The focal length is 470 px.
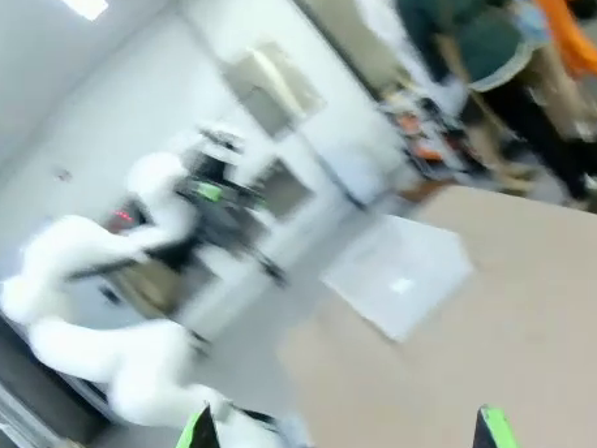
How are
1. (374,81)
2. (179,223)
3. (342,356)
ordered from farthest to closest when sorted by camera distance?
(374,81), (179,223), (342,356)

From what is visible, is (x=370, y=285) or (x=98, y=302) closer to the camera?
(x=370, y=285)

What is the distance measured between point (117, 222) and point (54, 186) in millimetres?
678

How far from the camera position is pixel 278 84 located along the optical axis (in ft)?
13.25

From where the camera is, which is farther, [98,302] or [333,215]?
[333,215]

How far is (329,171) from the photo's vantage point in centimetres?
416.6

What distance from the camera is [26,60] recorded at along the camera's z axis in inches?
102.25

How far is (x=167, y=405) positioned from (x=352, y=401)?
0.36 metres

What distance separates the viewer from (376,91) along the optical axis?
165.06 inches

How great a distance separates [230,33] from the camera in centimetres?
388.8

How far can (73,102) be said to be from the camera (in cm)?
373.3

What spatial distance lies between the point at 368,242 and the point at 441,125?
2.15 meters

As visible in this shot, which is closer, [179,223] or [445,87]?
[179,223]

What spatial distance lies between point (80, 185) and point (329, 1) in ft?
8.95

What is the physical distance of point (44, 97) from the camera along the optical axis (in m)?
3.32

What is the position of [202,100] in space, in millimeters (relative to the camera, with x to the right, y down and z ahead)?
(-829, -1064, 3950)

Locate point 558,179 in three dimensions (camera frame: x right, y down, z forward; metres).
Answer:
(1.213, -0.238, 1.998)

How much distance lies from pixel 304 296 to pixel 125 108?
7.213 ft

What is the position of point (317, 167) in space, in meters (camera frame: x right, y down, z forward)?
(0.163, -0.504, 4.192)

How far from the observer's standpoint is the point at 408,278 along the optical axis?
35.89 inches

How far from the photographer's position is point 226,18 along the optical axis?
385.3cm

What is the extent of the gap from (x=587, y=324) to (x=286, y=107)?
12.420 feet

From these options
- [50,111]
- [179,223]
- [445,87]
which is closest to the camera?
[179,223]
